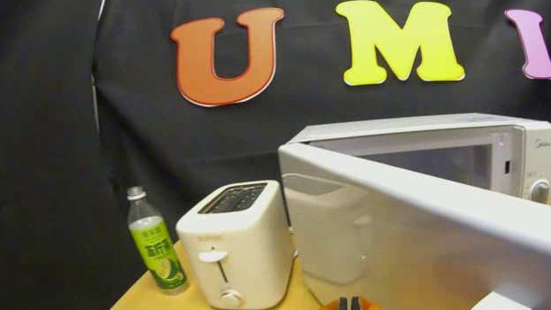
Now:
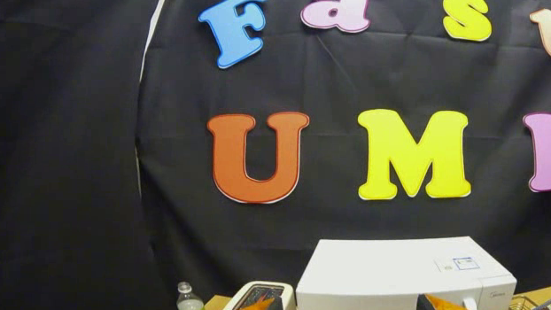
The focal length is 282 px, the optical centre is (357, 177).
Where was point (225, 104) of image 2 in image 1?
[190, 15]
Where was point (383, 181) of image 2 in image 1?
[370, 64]
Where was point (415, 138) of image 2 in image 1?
[399, 24]
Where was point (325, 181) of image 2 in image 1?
[305, 69]
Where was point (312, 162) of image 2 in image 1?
[289, 52]
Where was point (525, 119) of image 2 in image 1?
[507, 13]
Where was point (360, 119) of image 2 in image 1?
[339, 9]
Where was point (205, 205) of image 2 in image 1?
[167, 118]
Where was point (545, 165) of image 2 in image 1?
[535, 54]
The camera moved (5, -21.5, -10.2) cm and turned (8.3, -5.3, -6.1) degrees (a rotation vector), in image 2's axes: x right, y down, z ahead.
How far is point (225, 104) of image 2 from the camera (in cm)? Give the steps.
In image 1: (190, 15)
Lens distortion: too large to triangulate
Estimated depth ≈ 74.8 cm
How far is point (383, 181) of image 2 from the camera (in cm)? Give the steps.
In image 1: (370, 64)
Lens distortion: too large to triangulate
Estimated depth ≈ 79.8 cm
